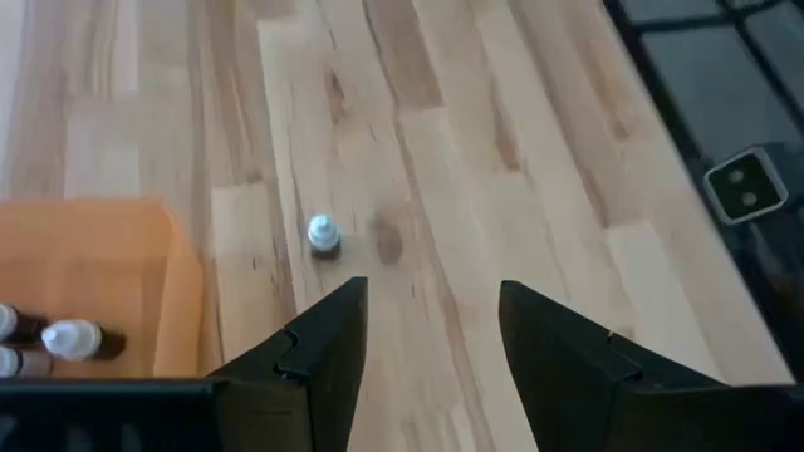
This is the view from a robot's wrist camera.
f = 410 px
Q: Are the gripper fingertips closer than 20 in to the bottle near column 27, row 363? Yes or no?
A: yes
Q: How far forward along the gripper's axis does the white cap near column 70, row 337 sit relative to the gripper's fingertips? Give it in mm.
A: 66 mm
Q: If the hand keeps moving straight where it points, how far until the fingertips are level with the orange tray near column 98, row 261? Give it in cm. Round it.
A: 12 cm
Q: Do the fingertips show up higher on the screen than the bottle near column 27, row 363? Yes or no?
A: yes
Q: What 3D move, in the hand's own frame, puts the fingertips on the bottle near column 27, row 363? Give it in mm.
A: 204 mm to the left, 79 mm down, 73 mm forward
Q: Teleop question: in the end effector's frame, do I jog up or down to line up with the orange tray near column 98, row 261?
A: down
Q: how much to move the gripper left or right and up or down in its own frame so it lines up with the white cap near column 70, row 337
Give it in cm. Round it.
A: 17 cm to the left, 6 cm down
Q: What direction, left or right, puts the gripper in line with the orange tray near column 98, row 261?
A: left
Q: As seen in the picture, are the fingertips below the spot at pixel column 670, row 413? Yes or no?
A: no
